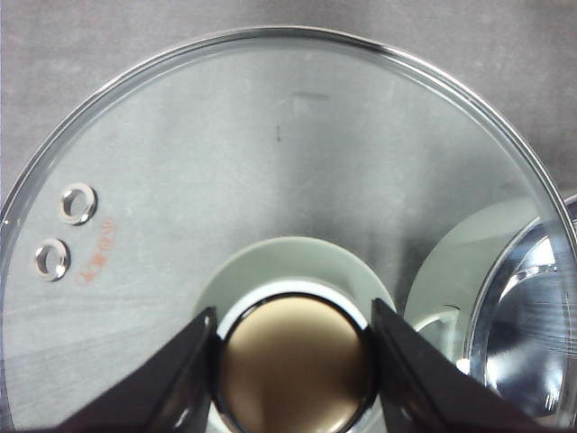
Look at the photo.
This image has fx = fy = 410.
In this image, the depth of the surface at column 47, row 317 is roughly 37.0 cm.
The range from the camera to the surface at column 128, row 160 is 39.0 cm.
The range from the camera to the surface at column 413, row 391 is 7.2 cm.
